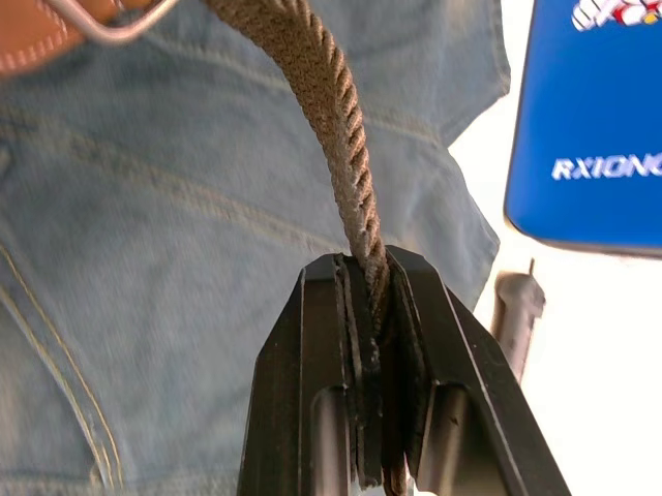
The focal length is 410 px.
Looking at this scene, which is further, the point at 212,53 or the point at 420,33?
the point at 420,33

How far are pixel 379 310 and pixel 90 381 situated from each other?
0.151 meters

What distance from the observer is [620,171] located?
1.255 ft

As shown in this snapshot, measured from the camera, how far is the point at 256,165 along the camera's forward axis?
214mm

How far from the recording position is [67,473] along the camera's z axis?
0.546ft

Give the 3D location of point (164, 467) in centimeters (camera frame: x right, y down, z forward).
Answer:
(-8.2, 11.1, 19.8)

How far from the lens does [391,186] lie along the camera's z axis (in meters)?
0.283

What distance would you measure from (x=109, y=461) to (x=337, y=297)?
0.170 metres

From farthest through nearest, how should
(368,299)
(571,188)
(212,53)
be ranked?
(571,188), (212,53), (368,299)

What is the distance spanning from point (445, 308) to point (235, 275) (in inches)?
6.34

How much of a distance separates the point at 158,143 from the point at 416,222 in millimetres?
203

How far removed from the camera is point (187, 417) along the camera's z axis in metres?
0.204

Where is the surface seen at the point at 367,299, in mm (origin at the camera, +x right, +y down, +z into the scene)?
(6, 10, 73)

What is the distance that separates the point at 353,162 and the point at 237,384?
0.179 m

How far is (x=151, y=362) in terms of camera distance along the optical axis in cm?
18.7

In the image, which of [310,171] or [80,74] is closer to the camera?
[80,74]

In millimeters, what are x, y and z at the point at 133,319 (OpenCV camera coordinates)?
(-88, 34, 179)

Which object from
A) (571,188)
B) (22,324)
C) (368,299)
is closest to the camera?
(368,299)

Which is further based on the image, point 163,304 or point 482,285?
point 482,285

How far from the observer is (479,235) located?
407mm

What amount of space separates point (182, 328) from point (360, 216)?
148 mm

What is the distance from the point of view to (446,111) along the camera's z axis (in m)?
0.347

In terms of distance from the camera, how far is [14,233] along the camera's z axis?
0.144 m
